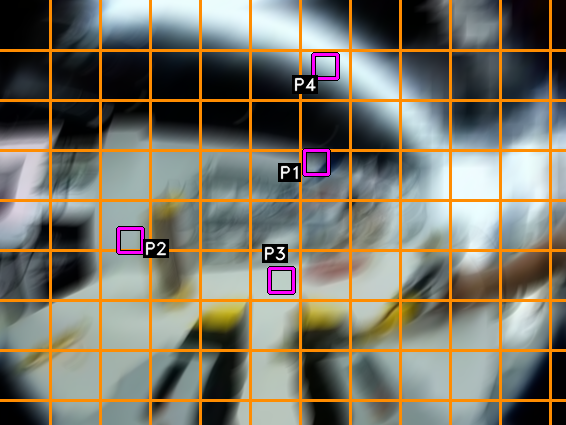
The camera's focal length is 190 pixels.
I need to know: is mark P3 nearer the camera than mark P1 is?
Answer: Yes.
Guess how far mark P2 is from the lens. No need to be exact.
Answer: Its depth is about 196 centimetres.
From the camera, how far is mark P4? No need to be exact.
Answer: I'd say 192 centimetres.
